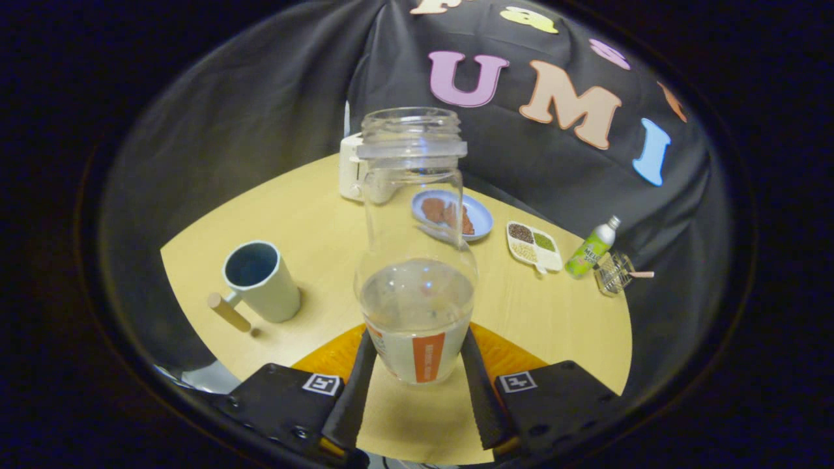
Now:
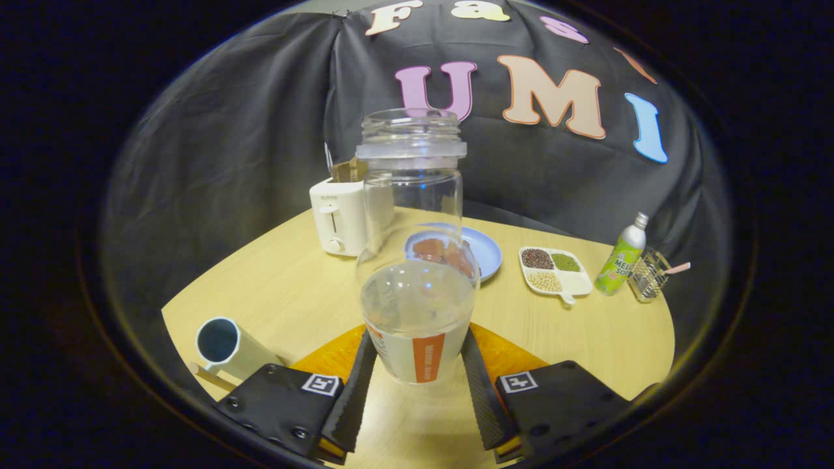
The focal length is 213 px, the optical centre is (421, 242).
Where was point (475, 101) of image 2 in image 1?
[498, 92]
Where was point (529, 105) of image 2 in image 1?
[546, 107]
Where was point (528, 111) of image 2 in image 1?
[543, 111]
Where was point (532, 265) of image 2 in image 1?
[516, 236]
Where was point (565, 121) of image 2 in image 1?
[574, 127]
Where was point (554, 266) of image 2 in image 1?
[533, 241]
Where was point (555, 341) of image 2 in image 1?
[526, 302]
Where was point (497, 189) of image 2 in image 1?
[498, 171]
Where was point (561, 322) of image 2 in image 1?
[532, 285]
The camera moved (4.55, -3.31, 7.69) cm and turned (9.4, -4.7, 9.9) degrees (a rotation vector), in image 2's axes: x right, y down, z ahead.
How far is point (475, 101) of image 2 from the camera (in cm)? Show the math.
Match in image 1: (498, 92)
Lens distortion: too large to triangulate
Depth ≈ 51.3 cm
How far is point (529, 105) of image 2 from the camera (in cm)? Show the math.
Match in image 1: (546, 107)
Lens distortion: too large to triangulate
Depth ≈ 44.5 cm
